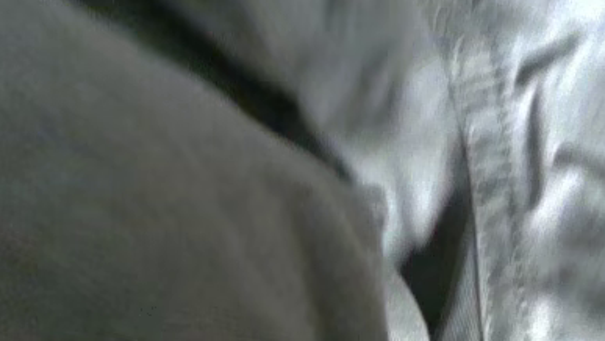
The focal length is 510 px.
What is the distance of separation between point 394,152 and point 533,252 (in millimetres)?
60

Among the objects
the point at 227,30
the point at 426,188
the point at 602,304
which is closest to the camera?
the point at 227,30

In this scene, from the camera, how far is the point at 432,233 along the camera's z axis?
0.137m

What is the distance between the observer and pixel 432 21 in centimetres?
12.1

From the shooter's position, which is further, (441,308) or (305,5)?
(441,308)

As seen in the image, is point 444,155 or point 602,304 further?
point 602,304

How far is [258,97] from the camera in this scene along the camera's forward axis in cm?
11.8

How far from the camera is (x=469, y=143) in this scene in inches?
5.16

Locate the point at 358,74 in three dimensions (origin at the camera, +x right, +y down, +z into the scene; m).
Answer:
(0.013, -0.022, 0.120)

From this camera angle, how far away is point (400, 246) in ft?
0.443

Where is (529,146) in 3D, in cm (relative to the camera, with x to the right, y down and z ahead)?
(6.2, -0.7, 13.5)

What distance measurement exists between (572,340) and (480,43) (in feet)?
0.351

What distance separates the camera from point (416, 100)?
125 mm

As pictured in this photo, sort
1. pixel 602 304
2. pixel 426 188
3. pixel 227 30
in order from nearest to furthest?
pixel 227 30, pixel 426 188, pixel 602 304

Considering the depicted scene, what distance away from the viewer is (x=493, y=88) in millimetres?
129

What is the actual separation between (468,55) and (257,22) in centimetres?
5.2

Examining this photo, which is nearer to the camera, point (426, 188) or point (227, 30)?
point (227, 30)

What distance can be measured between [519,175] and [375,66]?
5.3 cm

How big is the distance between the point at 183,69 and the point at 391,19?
48 millimetres

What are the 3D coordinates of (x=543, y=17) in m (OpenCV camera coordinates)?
(0.061, -0.038, 0.127)

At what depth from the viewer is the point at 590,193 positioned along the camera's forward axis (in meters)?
0.147

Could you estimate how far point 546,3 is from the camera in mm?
126

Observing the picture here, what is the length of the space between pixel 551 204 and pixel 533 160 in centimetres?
1.7
